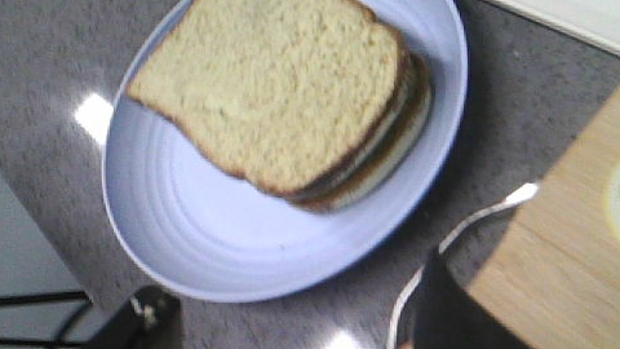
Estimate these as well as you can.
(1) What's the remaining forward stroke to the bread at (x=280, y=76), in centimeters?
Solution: 20.7
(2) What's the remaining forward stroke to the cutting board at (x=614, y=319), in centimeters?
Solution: 10.5
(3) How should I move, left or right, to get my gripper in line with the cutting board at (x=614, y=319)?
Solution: right
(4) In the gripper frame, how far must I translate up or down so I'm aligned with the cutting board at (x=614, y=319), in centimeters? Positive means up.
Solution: -7.1
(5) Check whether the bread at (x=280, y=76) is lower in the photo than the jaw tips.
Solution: no
